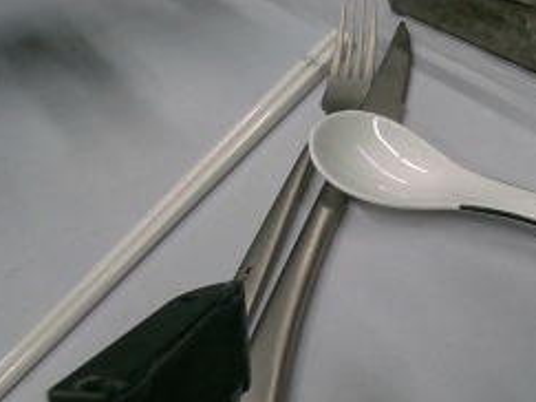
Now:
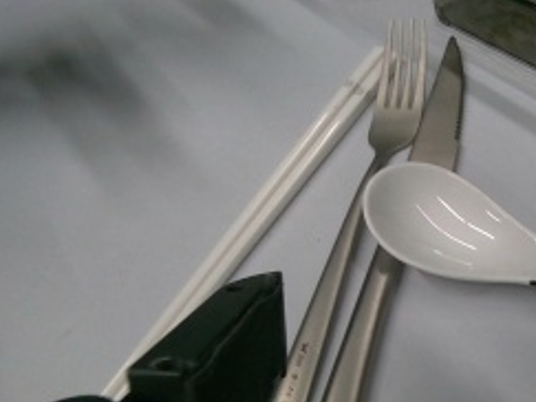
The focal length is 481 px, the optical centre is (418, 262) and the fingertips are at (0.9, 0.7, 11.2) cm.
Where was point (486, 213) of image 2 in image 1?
[423, 153]
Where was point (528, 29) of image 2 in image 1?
[469, 13]
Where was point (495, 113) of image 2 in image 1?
[438, 83]
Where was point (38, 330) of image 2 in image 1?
out of view
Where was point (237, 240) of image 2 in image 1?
[189, 187]
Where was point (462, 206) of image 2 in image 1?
[400, 148]
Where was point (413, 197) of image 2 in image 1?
[356, 140]
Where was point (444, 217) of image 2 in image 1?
[384, 157]
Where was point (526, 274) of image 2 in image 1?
[455, 201]
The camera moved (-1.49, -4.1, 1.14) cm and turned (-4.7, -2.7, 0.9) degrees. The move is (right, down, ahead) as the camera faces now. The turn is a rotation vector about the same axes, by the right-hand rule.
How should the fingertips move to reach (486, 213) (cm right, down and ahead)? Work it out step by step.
In image 1: (423, 153)
Lens distortion: small
Corrected for the turn = (423, 153) rotated by (4.7, 2.7, -0.9) degrees = (444, 110)
Parallax in y = 110 − 213 = -103 px
Pixels from centre = 110 − 262 = -152 px
Depth = (focal length × move down − pixels from centre × move ahead) / parallax = (481 × (-4.1) − (-152) × 1.14) / (-103) = (-1972.1 − (-173.28)) / (-103) = -1798.82 / (-103) = 17.5 cm
Right of the camera = (x − centre x) × depth / focal length = (486 − 418) × 17.5 / 481 = 2.5 cm
Down from the camera = (y − centre y) × depth / focal length = (213 − 262) × 17.5 / 481 = -1.8 cm
Offset = (right, down, depth) − fingertips = (2.5, -1.8, 17.5) − (0.9, 0.7, 11.2) = (1.6, -2.5, 6.3) cm
Between the fingers? no
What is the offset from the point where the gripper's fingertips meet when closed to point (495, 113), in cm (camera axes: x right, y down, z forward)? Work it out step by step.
In image 1: (438, 83)
Lens distortion: small
Corrected for the turn = (438, 83) rotated by (4.7, 2.7, -0.9) degrees = (459, 35)
Parallax in y = 35 − 113 = -78 px
Pixels from centre = 35 − 262 = -227 px
Depth = (focal length × move down − pixels from centre × move ahead) / parallax = (481 × (-4.1) − (-227) × 1.14) / (-78) = (-1972.1 − (-258.78)) / (-78) = -1713.32 / (-78) = 22.0 cm
Right of the camera = (x − centre x) × depth / focal length = (495 − 418) × 22.0 / 481 = 3.5 cm
Down from the camera = (y − centre y) × depth / focal length = (113 − 262) × 22.0 / 481 = -6.8 cm
Offset = (right, down, depth) − fingertips = (3.5, -6.8, 22.0) − (0.9, 0.7, 11.2) = (2.6, -7.5, 10.8) cm
Between the fingers? no
